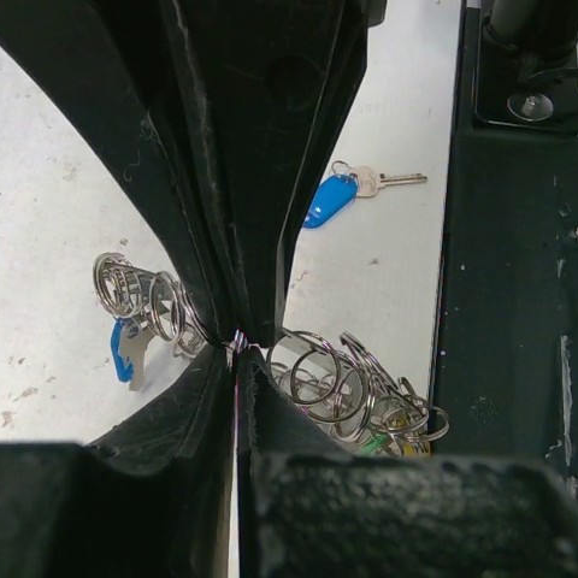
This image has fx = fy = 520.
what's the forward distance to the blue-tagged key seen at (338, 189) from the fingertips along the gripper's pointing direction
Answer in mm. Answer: 185
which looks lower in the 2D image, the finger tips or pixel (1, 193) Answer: the finger tips
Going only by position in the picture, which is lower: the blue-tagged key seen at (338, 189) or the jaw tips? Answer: the jaw tips
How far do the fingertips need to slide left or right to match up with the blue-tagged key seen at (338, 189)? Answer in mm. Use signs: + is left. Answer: -59
